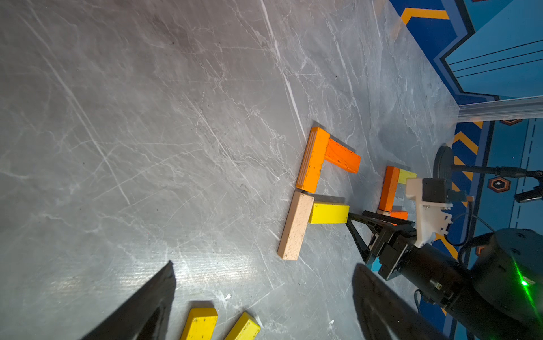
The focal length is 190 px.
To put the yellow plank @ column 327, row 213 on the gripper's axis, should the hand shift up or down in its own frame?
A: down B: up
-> A
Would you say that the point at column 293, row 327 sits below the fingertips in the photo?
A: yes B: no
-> A
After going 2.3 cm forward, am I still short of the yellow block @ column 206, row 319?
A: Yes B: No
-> A
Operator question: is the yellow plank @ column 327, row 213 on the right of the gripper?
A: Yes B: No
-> A
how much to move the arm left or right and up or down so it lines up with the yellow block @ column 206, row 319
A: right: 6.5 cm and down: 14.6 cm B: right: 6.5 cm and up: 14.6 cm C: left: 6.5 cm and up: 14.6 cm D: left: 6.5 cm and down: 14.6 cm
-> D
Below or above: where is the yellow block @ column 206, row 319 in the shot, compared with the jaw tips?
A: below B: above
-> A
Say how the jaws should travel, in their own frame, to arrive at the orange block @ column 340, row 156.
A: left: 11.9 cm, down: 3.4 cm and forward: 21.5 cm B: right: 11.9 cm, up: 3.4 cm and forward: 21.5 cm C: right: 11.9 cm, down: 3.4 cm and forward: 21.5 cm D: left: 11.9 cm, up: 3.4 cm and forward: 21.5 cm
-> C
